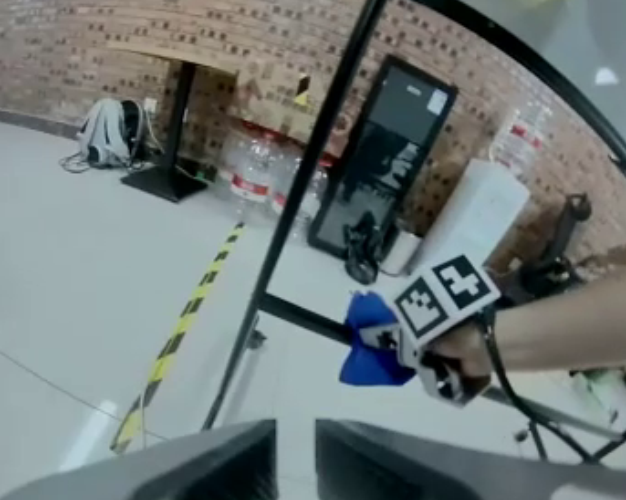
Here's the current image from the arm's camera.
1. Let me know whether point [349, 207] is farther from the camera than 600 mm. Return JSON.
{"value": true}
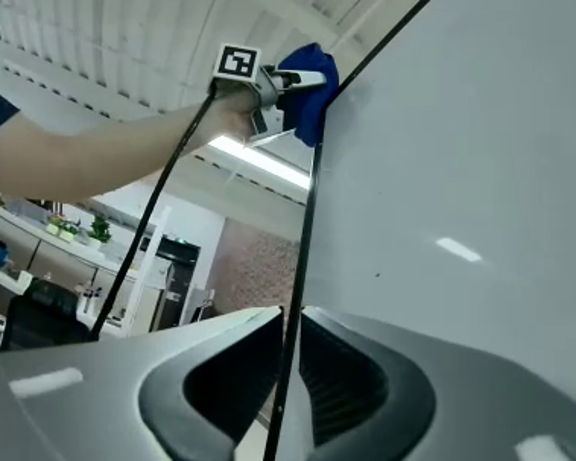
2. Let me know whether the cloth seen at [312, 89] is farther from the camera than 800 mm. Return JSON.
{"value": false}
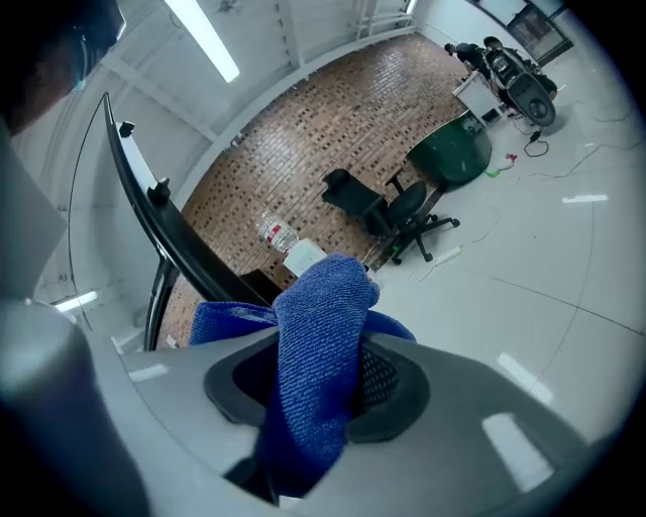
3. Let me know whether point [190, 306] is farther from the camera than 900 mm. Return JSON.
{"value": true}
